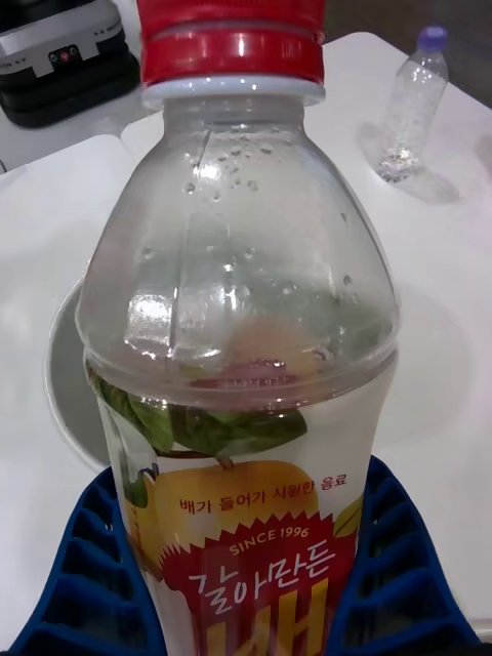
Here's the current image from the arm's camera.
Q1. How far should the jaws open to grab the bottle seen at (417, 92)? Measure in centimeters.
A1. 6.4

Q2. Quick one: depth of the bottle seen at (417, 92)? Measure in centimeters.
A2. 52.0

